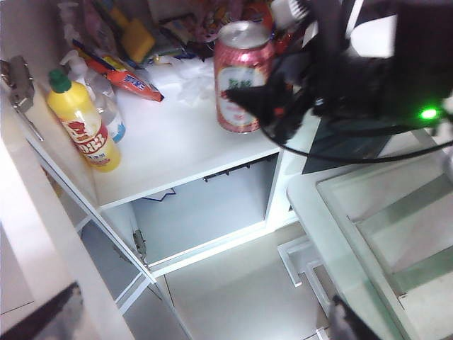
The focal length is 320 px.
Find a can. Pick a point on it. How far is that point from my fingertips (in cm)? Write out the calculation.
Where the fingertips would meet: at (201, 299), depth ≈ 9.5 cm
Can: at (244, 49), depth ≈ 33.1 cm
Ahead = object depth - fingertip depth = 33.1 - 9.5 = 23.6 cm
Right of the fingertips ≈ 2.2 cm
Down from the fingertips ≈ -16.3 cm
Distance = √(ahead² + right² + down²) = √(23.6² + 2.2² + (-16.3)²) = 28.8 cm
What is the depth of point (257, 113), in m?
0.311
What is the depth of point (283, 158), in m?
0.727
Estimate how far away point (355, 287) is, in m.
0.646
